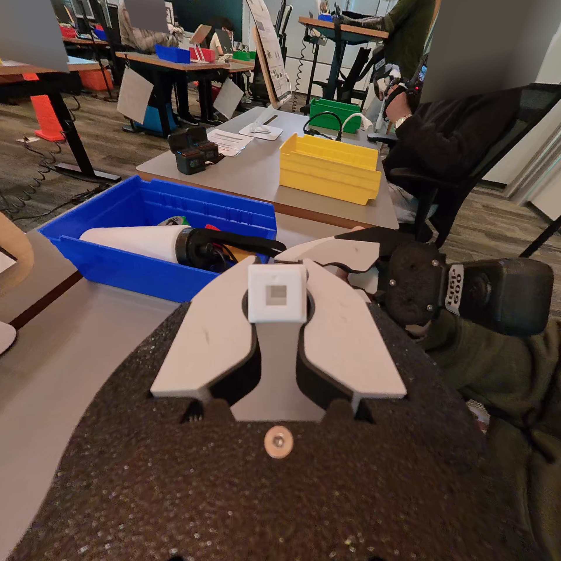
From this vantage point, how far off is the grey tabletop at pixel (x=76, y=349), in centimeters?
Roughly 31.3 cm.

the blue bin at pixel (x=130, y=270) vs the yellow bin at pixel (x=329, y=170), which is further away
The yellow bin.

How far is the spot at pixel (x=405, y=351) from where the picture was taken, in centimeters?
Roughly 7.4 cm.

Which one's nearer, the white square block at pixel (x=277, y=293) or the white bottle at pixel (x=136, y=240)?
The white square block.

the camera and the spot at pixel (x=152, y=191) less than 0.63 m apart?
Yes.

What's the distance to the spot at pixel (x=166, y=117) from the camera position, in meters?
Roughly 2.755 m.

